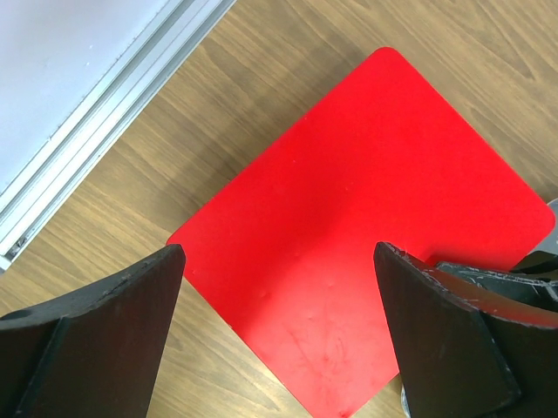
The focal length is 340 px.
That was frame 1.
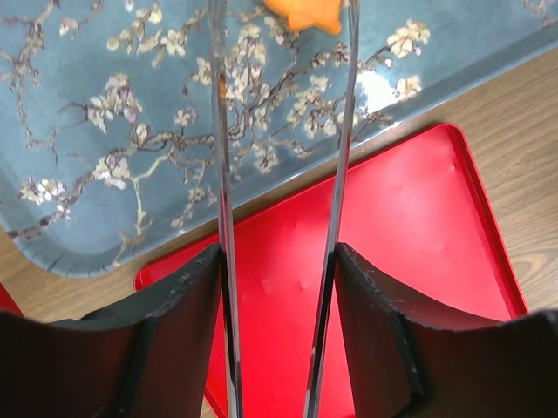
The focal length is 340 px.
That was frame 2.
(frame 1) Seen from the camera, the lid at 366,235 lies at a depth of 10.5 inches.
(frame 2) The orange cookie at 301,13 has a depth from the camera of 7.7 inches.
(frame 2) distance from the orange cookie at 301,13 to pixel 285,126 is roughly 2.6 inches
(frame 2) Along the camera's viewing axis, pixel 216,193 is 9.2 inches out.
